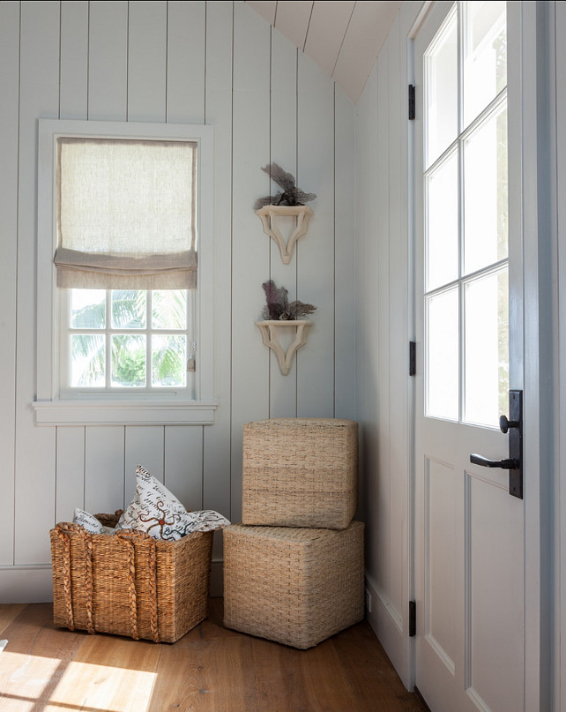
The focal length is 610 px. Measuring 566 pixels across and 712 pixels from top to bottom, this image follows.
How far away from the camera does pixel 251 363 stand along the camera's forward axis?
294 cm

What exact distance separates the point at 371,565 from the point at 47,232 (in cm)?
212

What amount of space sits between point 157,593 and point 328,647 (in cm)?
69

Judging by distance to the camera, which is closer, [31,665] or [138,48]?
[31,665]

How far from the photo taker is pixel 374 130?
258 centimetres

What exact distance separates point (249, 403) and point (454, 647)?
1.51m

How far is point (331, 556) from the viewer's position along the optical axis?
2.37 meters

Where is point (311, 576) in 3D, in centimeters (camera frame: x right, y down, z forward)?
(11, 83, 228)

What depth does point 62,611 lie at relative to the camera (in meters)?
2.47

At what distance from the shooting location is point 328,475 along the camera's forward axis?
8.07ft

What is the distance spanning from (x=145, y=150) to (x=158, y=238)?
16.8 inches

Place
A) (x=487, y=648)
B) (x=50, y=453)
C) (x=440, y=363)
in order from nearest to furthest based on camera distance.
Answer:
(x=487, y=648)
(x=440, y=363)
(x=50, y=453)

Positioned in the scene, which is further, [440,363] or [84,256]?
[84,256]

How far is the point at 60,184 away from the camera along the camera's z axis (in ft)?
9.49

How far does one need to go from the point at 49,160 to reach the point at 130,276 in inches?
25.8

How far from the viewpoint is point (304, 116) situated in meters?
2.98

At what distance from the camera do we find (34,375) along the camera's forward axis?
2.85m

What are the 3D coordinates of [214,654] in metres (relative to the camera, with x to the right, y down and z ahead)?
(-0.25, 1.11, 2.26)

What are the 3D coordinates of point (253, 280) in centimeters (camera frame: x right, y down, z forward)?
(-14, -37, 295)

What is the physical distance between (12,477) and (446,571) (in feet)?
6.70

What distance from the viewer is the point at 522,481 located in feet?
4.17

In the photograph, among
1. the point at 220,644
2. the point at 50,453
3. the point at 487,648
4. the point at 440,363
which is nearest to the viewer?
the point at 487,648

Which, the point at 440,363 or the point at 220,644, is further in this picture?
the point at 220,644
